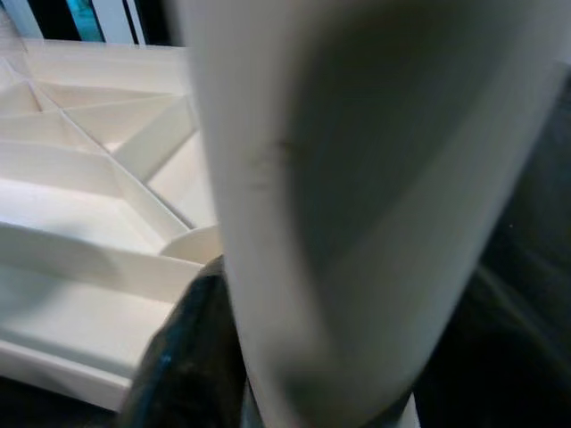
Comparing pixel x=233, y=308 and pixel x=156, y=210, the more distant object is pixel x=156, y=210.
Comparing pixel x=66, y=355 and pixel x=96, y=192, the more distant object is pixel x=96, y=192.
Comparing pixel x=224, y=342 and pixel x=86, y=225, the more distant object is pixel x=86, y=225.
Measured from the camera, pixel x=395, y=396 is 0.06 m away.
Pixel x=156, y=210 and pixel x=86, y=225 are 0.04 m apart.
